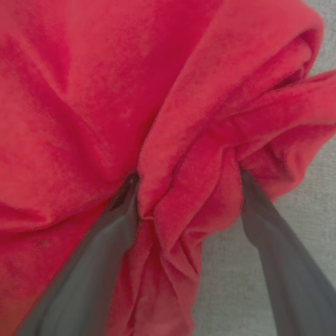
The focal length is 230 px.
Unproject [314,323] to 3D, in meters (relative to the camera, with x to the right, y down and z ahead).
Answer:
(0.034, 0.037, 0.049)

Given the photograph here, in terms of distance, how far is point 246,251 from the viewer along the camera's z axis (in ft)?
0.313

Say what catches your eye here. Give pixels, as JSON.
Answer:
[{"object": "garment", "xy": [42, 116]}]

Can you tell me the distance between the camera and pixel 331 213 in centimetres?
9.1

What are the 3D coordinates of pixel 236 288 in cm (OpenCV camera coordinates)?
(3.0, 5.3, 9.8)

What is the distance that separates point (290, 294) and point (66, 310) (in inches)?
2.22

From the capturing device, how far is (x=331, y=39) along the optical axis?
8.7cm

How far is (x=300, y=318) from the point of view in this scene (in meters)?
0.052

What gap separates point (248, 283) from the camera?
97mm

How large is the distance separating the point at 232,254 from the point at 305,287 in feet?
0.141

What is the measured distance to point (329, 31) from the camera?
0.288 ft

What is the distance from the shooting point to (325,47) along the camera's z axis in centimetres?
8.8

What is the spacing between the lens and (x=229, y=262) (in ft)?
0.317
